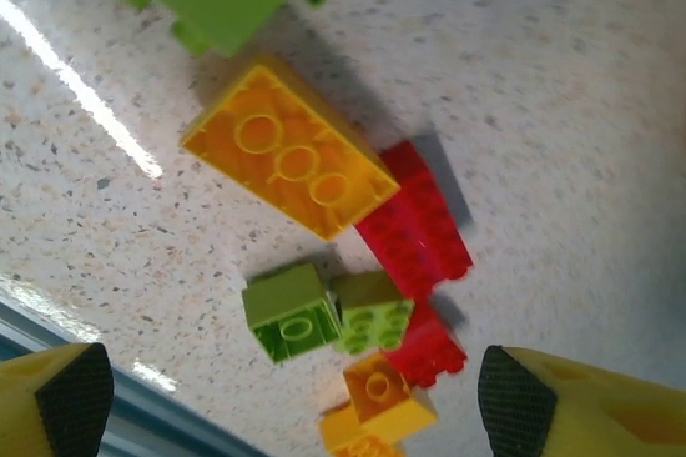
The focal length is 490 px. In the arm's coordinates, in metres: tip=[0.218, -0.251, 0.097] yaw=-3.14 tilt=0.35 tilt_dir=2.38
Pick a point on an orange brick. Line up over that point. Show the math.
Orange brick: at (288, 167)
Spot straight below the gripper: (240, 173)
Offset right in the image ~ 0.014 m
Offset up in the image ~ -0.002 m
Image right, in the arm's axes = (cos(yaw), sin(yaw)) = (cos(-3.14), sin(-3.14)) = (-1.000, -0.002)
Image up, in the arm's axes = (-sin(yaw), cos(yaw)) = (0.002, -1.000)
Move = offset right * image right + offset up * image up = 0.014 * (-1.000, -0.002) + (-0.002) * (0.002, -1.000) = (-0.014, 0.002) m
Goal = tip + move = (0.218, -0.251) + (-0.014, 0.002) = (0.204, -0.249) m
Distance to move = sqrt((-0.014)**2 + 0.002**2) = 0.014 m
Lined up to begin with (within 0.02 m)? 0.014 < 0.02, so yes
